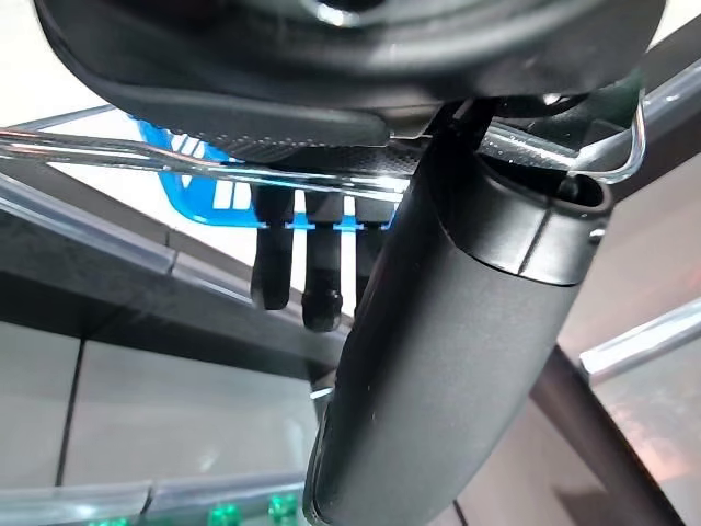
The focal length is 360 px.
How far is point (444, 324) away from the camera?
8.0 cm

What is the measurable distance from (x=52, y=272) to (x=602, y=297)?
1.284 metres

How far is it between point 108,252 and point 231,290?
27.1 cm

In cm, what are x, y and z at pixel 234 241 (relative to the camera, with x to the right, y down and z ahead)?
(-32.2, -4.1, 93.6)

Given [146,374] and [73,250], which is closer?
[73,250]

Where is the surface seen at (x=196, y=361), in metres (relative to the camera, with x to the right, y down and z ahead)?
(-0.472, 0.305, 1.045)

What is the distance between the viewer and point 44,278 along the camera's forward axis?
0.670m

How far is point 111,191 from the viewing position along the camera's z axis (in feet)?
2.402

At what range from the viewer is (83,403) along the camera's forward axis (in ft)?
2.498

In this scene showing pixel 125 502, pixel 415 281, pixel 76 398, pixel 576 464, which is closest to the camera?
pixel 415 281

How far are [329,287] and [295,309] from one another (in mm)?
869

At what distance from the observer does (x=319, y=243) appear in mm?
200

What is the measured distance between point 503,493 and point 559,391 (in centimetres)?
38.2

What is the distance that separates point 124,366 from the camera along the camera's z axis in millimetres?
868

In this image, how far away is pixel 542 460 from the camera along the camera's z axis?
113.5cm

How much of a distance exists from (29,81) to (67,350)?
0.551m

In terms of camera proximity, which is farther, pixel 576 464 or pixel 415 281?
pixel 576 464

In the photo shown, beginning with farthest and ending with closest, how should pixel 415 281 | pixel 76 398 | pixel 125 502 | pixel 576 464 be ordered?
pixel 576 464 → pixel 76 398 → pixel 125 502 → pixel 415 281

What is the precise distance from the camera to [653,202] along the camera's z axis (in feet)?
3.243

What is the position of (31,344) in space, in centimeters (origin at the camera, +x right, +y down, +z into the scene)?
(-67.9, 18.2, 73.9)

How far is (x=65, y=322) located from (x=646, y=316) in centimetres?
138.0

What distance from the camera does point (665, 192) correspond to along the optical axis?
0.980m

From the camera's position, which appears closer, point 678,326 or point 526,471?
point 678,326
